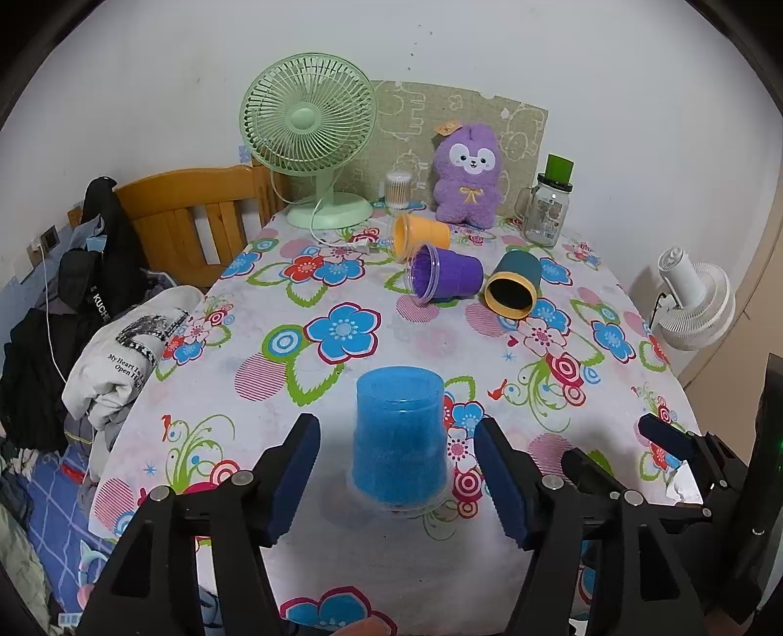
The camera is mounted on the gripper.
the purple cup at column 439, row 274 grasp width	6.1 cm
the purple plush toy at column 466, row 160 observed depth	48.8 cm
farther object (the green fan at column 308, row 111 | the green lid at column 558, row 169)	the green lid
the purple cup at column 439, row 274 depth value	32.6 cm
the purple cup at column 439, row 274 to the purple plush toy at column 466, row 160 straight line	32.7 cm
